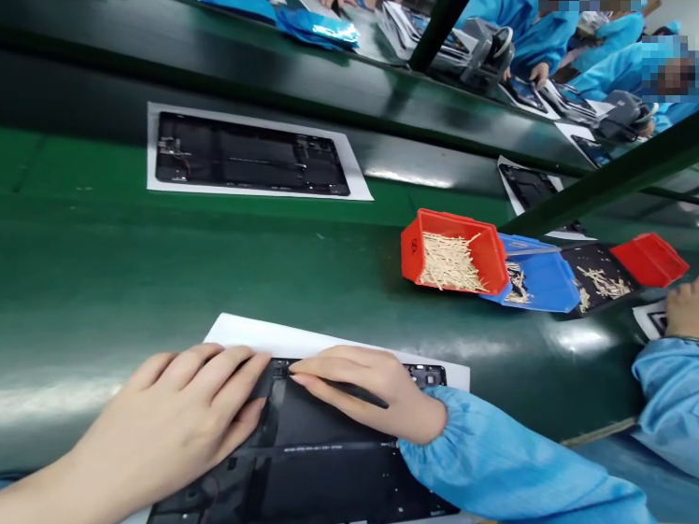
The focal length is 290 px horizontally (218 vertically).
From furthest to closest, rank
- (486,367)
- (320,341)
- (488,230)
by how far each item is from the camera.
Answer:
(488,230), (486,367), (320,341)

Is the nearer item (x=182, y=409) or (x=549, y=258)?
(x=182, y=409)

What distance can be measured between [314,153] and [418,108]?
22.31 inches

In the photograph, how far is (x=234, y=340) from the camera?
0.899ft

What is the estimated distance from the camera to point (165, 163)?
38.0cm

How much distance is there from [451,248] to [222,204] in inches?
11.89

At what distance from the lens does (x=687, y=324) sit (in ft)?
1.406

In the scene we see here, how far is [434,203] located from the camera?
50.1 centimetres

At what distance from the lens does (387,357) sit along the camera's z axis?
0.782 feet

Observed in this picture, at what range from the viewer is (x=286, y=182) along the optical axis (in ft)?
1.358

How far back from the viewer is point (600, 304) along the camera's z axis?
46.0 cm

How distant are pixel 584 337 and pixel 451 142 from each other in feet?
1.832

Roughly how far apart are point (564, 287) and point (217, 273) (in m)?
0.444

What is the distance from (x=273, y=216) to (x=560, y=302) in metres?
0.414

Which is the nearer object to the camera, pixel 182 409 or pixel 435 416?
pixel 182 409

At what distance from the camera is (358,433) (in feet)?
0.838

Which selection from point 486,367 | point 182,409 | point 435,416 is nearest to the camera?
point 182,409

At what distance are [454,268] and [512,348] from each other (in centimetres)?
15.7

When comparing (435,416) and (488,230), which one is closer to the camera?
(435,416)

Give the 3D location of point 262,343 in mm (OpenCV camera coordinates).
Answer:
(-81, 101, 277)

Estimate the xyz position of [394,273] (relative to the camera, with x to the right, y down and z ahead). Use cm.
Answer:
(6.0, 1.9, 38.0)

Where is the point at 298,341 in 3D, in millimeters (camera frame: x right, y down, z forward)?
(-49, 102, 284)

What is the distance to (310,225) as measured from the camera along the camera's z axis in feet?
1.244
